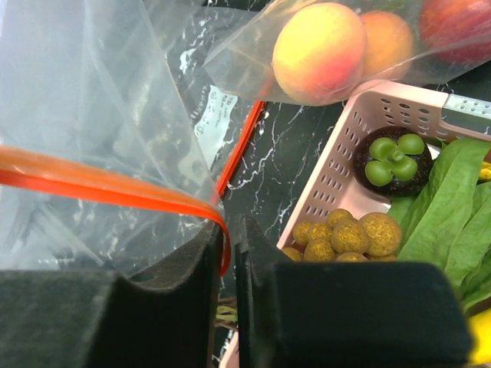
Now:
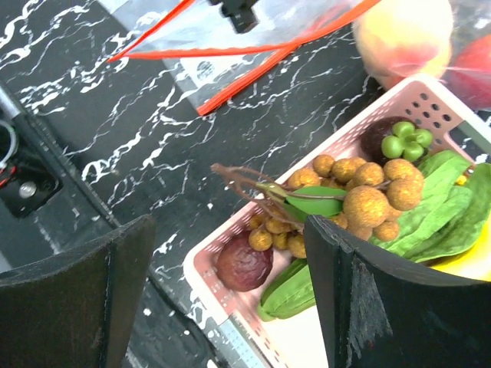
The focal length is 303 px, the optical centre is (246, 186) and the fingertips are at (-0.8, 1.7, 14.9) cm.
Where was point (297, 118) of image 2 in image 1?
[291, 171]
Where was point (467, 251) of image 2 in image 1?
out of view
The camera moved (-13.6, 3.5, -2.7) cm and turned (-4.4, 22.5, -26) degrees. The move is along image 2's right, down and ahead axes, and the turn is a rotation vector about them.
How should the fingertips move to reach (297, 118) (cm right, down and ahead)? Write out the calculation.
Match in image 1: (291, 171)
Lens distortion: small
Corrected for the turn = (291, 171) rotated by (4.4, -22.5, 26) degrees = (182, 142)
Shift in x = 182 − 297 = -115 px
Pixels from centre = 182 − 246 = -64 px
Depth = (focal length × move right − pixels from centre × move ahead) ÷ shift = (303 × (-13.6) − (-64) × (-2.7)) ÷ (-115) = (-4120.8 − 172.8) ÷ (-115) = -4293.6 ÷ (-115) = 37.3 cm
Right of the camera = (x − centre x) × depth ÷ focal length = (297 − 246) × 37.3 ÷ 303 = 6.3 cm
Down from the camera = (y − centre y) × depth ÷ focal length = (118 − 186) × 37.3 ÷ 303 = -8.4 cm
From the fingertips = (right, down, depth) − fingertips = (6.3, -8.4, 37.3) − (-0.8, 1.7, 14.9) = (7.1, -10.1, 22.4) cm
Between the fingers? no
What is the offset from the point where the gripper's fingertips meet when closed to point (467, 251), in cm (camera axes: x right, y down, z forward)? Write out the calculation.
Match in image 1: out of view, so can't triangulate
Depth by eye ≈ 26.4 cm
Right of the camera ≈ 19.6 cm
Down from the camera ≈ 5.8 cm
From the fingertips = (right, down, depth) − fingertips = (19.6, 5.8, 26.4) − (-0.8, 1.7, 14.9) = (20.4, 4.1, 11.5) cm
Between the fingers? no
